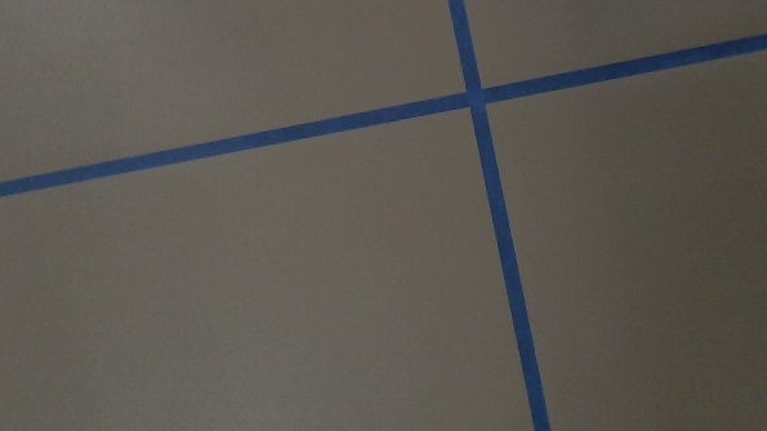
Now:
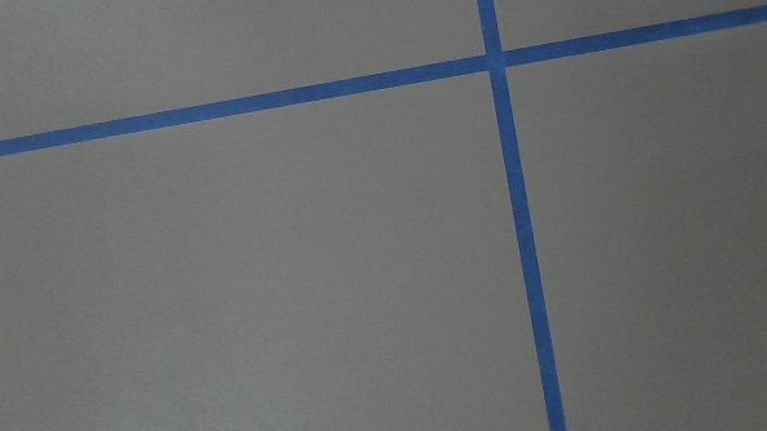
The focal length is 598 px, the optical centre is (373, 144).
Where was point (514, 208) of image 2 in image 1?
[497, 240]
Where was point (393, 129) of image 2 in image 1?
[378, 165]
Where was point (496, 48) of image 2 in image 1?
[477, 85]
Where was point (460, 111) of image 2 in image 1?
[442, 147]
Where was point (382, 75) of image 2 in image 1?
[366, 113]
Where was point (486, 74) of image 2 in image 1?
[467, 110]
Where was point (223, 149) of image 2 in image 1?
[214, 188]
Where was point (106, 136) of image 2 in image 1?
[101, 177]
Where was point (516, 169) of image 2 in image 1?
[498, 202]
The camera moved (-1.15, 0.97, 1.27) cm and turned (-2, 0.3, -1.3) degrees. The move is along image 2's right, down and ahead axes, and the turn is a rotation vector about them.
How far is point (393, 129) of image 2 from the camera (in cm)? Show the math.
Same point in image 1: (378, 165)
Lens distortion: small
Without the rotation = (378, 165) rotated by (2, -0.3, 1.3) degrees = (375, 144)
Parallax in x = 375 - 393 = -18 px
Pixels from centre = 375 - 373 = 2 px
Depth = (focal length * move right - pixels from centre * move ahead) / parallax = (598 * (-1.15) - 2 * 1.27) / (-18) = (-687.7 - 2.54) / (-18) = -690.24 / (-18) = 38.3 cm
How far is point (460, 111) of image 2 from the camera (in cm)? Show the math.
Same point in image 1: (442, 147)
Lens distortion: small
Without the rotation = (442, 147) rotated by (2, -0.3, 1.3) degrees = (439, 128)
Parallax in x = 439 - 460 = -21 px
Pixels from centre = 439 - 373 = 66 px
Depth = (focal length * move right - pixels from centre * move ahead) / parallax = (598 * (-1.15) - 66 * 1.27) / (-21) = (-687.7 - 83.82) / (-21) = -771.52 / (-21) = 36.7 cm
